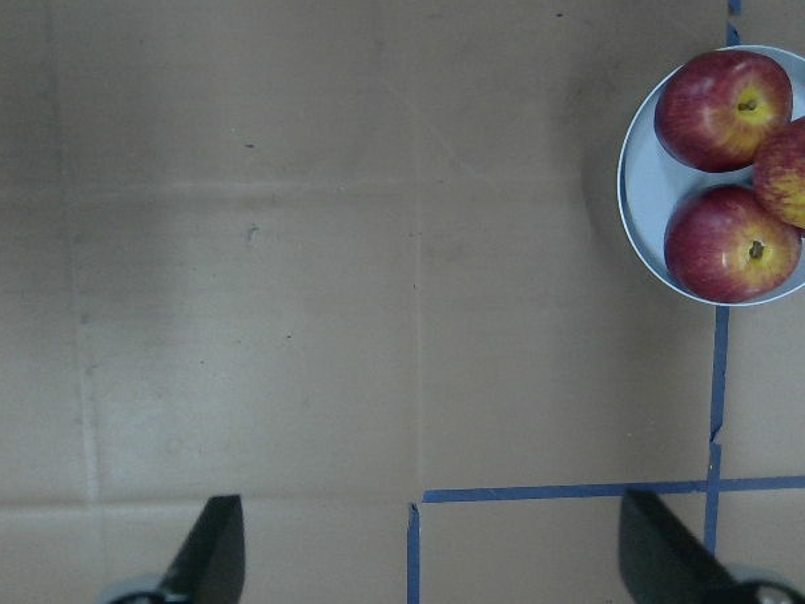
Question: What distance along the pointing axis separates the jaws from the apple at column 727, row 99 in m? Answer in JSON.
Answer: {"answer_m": 0.234}

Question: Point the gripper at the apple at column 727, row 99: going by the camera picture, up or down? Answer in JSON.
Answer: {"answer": "up"}

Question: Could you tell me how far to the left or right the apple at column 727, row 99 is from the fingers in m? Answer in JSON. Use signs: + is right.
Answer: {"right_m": 0.201}

